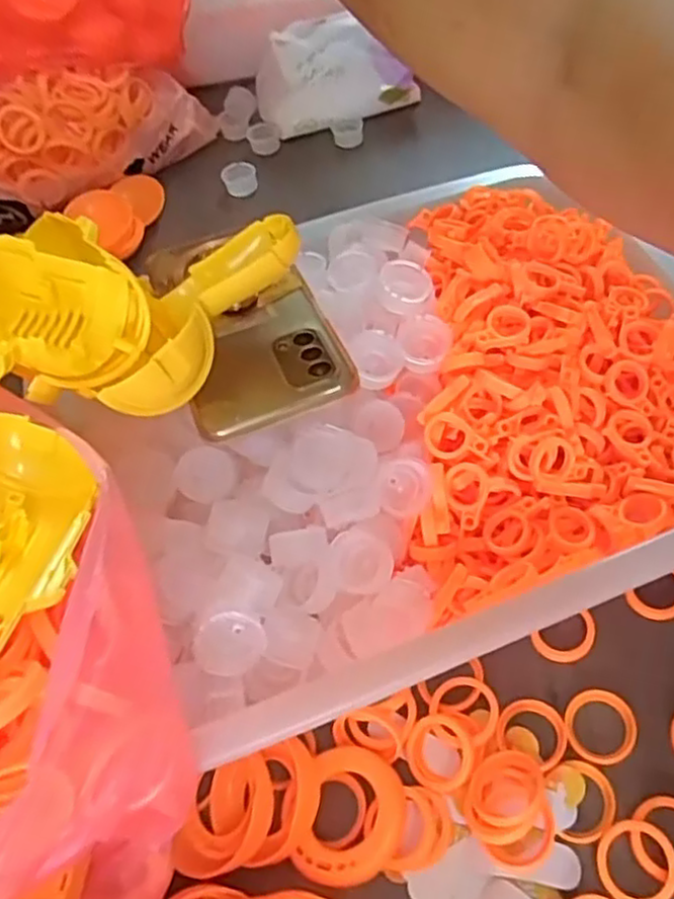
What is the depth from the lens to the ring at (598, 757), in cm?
35.6
